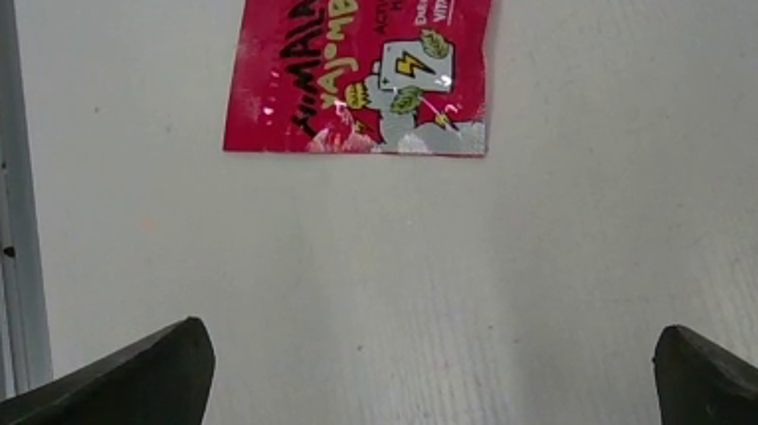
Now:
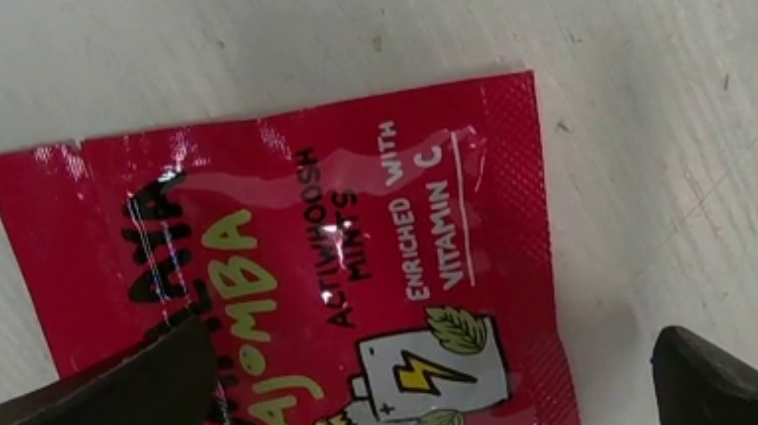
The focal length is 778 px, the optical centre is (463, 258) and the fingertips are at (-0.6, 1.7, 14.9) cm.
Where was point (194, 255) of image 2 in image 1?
out of view
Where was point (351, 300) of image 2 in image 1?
[388, 20]
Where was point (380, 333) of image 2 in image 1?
[397, 39]
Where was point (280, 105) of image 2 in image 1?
out of view
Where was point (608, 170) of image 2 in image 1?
out of view
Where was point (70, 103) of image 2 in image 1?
out of view
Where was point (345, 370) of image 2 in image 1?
[372, 56]
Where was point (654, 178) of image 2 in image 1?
out of view
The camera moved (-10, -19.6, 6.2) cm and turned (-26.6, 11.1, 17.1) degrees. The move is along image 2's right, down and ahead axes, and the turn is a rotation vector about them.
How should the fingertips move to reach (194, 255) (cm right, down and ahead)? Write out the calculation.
Match in image 1: out of view, so can't triangulate
Estimated depth ≈ 15.1 cm
Right of the camera = (x - centre x) * depth / focal length = (194 - 463) * 15.1 / 778 = -5.2 cm
Down from the camera = (y - centre y) * depth / focal length = (255 - 258) * 15.1 / 778 = -0.1 cm
From the fingertips = (right, down, depth) - fingertips = (-5.2, -0.1, 15.1) - (-0.6, 1.7, 14.9) = (-4.6, -1.8, 0.2) cm
Between the fingers? maybe
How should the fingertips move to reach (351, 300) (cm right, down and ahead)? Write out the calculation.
Match in image 1: (388, 20)
Lens distortion: small
Without the rotation = (388, 20) rotated by (26.6, -11.1, -17.1) degrees = (18, -430)
Shift in y = -430 - 300 = -730 px
Pixels from centre = -430 - 258 = -688 px
Depth = (focal length * move down - pixels from centre * move ahead) / shift = (778 * (-19.6) - (-688) * 6.2) / (-730) = (-15248.8 - (-4265.6)) / (-730) = -10983.2 / (-730) = 15.0 cm
Right of the camera = (x - centre x) * depth / focal length = (351 - 463) * 15.0 / 778 = -2.2 cm
Down from the camera = (y - centre y) * depth / focal length = (300 - 258) * 15.0 / 778 = 0.8 cm
From the fingertips = (right, down, depth) - fingertips = (-2.2, 0.8, 15.0) - (-0.6, 1.7, 14.9) = (-1.6, -0.9, 0.1) cm
Between the fingers? maybe
